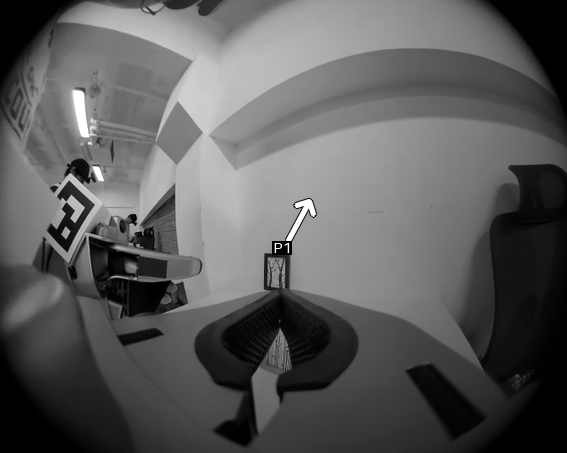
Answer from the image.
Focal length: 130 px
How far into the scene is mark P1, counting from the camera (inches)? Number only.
18.1
